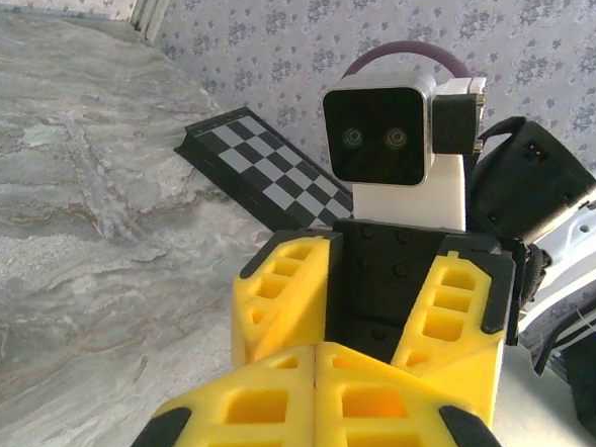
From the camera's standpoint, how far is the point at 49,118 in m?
0.46

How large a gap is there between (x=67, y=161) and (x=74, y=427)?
0.28 meters

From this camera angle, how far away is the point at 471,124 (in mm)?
147

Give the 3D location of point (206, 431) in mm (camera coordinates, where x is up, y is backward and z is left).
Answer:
(-31, -59, 13)

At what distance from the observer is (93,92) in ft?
1.78

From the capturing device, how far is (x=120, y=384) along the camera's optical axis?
316mm

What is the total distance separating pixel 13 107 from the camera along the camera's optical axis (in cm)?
44.1

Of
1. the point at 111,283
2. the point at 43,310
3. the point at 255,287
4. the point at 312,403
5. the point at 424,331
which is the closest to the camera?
the point at 312,403

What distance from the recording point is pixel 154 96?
2.049 ft

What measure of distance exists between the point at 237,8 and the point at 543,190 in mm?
689

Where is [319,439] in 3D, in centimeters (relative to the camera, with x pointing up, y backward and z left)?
(-3.1, -5.7, -0.3)

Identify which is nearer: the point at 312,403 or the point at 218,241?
the point at 312,403

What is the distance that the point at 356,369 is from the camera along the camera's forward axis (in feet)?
0.25

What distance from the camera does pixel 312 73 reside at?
69.9cm

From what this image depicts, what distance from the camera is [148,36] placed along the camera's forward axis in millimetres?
810

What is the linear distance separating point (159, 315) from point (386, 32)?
1.781 ft

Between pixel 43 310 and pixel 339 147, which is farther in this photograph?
pixel 43 310

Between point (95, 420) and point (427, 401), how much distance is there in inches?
11.95

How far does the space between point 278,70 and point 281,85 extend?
0.03 meters

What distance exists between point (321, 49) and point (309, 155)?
0.19 metres

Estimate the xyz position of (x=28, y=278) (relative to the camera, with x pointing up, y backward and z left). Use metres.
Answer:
(-0.046, -0.328, 0.224)

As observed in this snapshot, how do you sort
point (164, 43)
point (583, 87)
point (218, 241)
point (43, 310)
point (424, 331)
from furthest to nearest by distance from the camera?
point (164, 43), point (583, 87), point (218, 241), point (43, 310), point (424, 331)

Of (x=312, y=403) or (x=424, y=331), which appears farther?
(x=424, y=331)
